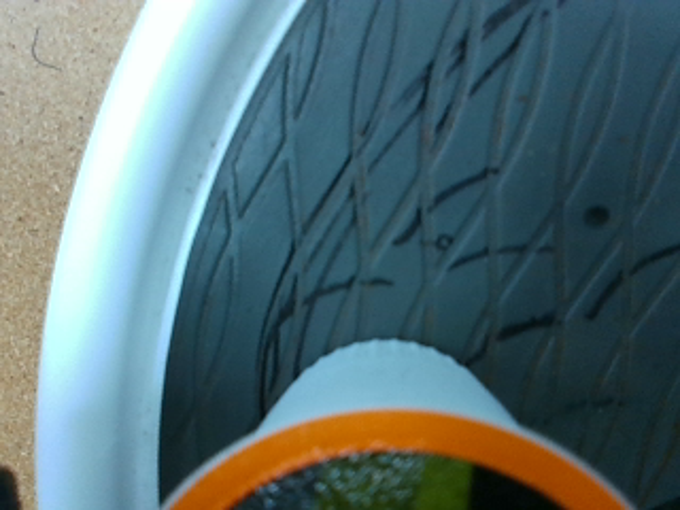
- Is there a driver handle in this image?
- no
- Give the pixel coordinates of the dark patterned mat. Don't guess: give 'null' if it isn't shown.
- (x=489, y=192)
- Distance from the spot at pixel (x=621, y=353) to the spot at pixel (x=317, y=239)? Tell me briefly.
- 4.8 centimetres or so.
